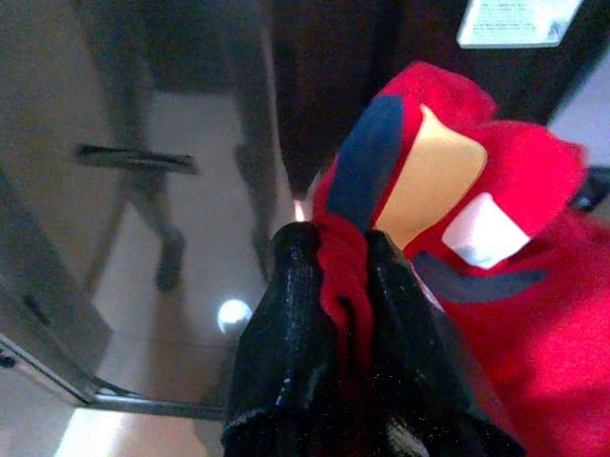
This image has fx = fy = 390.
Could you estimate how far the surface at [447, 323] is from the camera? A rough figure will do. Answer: That's 0.06 m.
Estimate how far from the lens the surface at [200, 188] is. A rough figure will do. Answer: Roughly 0.29 m from the viewpoint.
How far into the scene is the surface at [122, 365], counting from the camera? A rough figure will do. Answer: 0.66 m.
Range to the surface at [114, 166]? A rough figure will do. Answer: About 0.28 m.
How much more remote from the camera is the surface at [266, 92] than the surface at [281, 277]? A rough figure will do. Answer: Close to 0.16 m.
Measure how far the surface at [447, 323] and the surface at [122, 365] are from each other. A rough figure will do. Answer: Roughly 0.72 m in a straight line.
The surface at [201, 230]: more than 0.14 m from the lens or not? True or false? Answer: True
